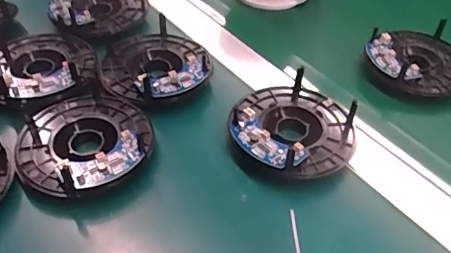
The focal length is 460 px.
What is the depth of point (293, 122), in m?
0.361
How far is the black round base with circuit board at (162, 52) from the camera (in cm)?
42.4
